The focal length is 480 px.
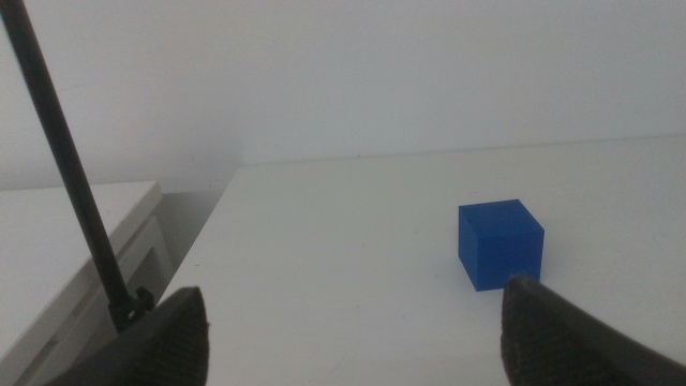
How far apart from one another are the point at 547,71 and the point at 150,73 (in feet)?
1.60

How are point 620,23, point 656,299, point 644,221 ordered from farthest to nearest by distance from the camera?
point 620,23
point 644,221
point 656,299

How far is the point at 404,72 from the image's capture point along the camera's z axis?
59.3 centimetres

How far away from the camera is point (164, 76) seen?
0.61 metres

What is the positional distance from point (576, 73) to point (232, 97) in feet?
1.39

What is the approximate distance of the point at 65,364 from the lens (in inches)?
17.27

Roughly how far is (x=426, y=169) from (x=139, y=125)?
15.00 inches

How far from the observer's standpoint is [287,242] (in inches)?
19.06

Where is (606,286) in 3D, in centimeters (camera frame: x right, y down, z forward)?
(20.3, 7.2, 37.6)

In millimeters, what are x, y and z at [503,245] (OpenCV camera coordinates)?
(120, 39, 365)

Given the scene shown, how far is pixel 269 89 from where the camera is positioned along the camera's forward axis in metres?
0.61

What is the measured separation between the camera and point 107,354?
0.09 meters

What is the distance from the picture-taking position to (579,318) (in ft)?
0.31

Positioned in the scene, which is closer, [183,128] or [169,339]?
[169,339]

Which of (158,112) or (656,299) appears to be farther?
(158,112)

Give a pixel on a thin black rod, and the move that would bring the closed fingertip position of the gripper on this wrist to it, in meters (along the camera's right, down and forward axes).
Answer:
(70, 171), offset (-0.244, -0.050, 0.311)

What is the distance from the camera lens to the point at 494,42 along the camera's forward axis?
0.57m

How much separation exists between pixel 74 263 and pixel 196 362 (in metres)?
0.43
